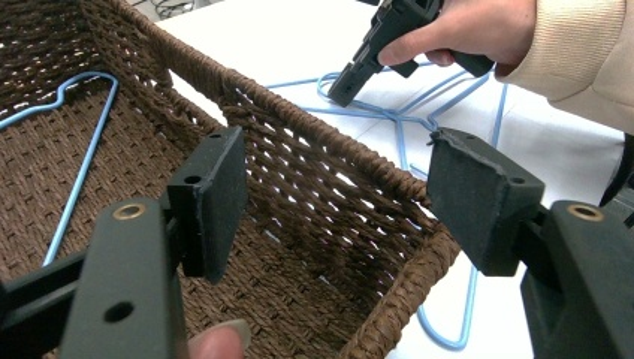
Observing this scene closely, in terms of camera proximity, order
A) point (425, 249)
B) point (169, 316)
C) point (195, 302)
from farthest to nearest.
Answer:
point (195, 302) → point (425, 249) → point (169, 316)

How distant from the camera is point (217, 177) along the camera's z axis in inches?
3.34

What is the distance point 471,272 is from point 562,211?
18.2 centimetres

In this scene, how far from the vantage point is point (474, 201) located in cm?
8.8

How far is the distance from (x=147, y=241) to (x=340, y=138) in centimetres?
9.8

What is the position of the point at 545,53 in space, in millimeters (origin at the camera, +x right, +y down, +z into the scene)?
(169, -94, 238)

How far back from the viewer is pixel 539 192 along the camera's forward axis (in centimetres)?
7.6

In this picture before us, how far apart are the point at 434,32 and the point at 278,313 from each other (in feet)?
0.77

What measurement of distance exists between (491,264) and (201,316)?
17.6 cm

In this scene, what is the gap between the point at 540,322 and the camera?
0.220 feet

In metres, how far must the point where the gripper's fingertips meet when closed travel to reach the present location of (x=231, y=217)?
0.04

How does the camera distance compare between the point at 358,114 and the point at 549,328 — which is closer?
the point at 549,328

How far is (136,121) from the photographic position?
1.025 ft

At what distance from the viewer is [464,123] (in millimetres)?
344

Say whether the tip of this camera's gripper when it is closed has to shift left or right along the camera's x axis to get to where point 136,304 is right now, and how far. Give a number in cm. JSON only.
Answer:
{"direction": "left", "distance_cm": 3.4}

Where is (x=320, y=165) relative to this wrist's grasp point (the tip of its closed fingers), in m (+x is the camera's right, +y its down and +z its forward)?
(-0.003, -0.003, 0.056)

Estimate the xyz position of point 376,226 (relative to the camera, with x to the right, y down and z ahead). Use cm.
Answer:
(2.8, 2.3, 15.7)

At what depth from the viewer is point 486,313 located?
21.4 centimetres

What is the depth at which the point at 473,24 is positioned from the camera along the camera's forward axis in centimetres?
24.2

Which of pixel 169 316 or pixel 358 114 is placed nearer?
pixel 169 316

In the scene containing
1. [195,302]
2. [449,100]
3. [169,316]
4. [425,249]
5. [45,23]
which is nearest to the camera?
[169,316]

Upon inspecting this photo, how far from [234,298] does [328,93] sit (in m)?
0.22

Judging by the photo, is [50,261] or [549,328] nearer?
[549,328]

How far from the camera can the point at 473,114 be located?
35.5cm

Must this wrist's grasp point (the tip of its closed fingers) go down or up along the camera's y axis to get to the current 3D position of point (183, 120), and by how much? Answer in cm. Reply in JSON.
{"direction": "up", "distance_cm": 4.1}

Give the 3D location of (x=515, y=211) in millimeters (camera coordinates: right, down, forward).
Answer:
(48, 8, 78)

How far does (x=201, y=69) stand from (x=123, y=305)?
0.572 feet
